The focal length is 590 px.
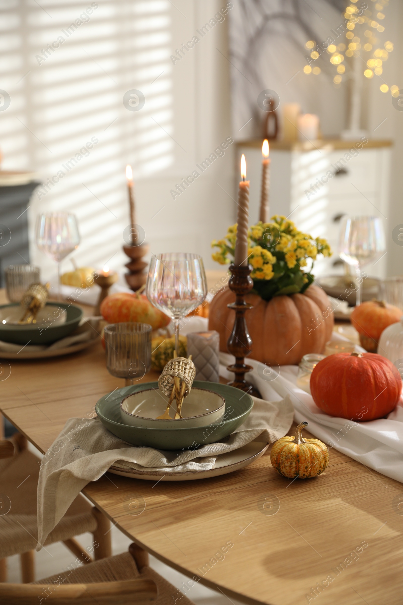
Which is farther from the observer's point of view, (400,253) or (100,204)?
(400,253)

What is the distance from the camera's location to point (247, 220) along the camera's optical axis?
1.06 meters

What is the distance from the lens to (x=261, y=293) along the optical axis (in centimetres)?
130

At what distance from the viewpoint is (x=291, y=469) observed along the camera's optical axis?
0.83 m

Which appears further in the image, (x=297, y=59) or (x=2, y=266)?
(x=297, y=59)

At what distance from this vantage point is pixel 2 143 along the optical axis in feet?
10.6

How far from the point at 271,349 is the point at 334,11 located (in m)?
3.67

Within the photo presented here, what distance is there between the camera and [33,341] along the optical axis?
1396 millimetres

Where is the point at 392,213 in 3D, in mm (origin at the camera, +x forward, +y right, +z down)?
(4539, 1462, -681)

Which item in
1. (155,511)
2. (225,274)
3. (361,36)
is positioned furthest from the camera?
(361,36)

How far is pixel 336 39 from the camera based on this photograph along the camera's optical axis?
4.20 m

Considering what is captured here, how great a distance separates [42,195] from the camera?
341 cm

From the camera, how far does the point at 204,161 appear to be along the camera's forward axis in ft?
13.1

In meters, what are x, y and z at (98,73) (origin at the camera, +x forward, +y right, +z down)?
(3.49, -0.60, -1.35)

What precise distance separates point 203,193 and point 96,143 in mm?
825

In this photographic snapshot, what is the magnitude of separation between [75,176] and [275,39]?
166 cm

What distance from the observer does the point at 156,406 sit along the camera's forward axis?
98 cm

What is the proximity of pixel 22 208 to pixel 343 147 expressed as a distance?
6.77 ft

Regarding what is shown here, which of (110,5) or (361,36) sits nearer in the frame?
(110,5)

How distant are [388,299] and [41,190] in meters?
2.43

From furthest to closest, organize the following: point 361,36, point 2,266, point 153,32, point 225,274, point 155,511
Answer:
point 361,36 > point 153,32 > point 2,266 > point 225,274 > point 155,511

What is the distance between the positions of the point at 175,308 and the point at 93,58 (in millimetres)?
2821

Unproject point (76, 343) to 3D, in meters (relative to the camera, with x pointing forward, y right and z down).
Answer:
(1.45, -0.30, 0.10)
